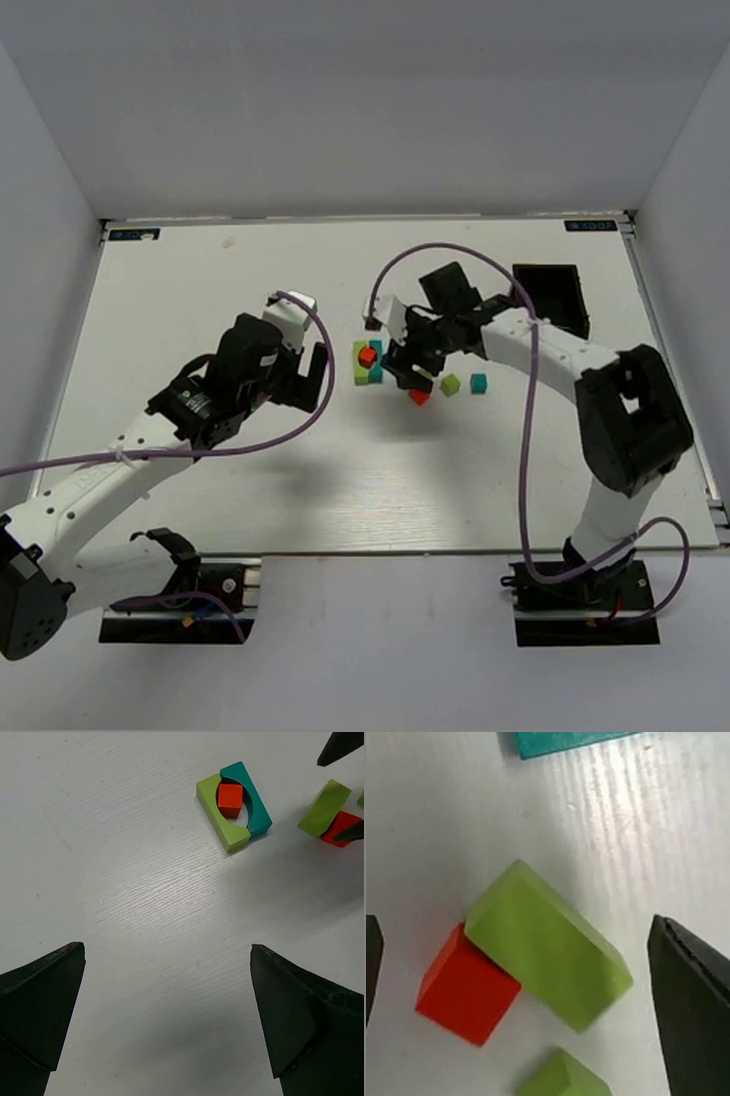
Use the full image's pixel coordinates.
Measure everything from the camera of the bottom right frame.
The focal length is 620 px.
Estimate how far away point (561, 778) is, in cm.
20.0
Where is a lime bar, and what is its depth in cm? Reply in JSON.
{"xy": [548, 945], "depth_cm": 18.6}
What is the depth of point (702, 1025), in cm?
10.1
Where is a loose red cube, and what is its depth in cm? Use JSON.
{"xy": [463, 989], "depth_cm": 18.7}
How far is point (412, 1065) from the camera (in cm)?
21.8
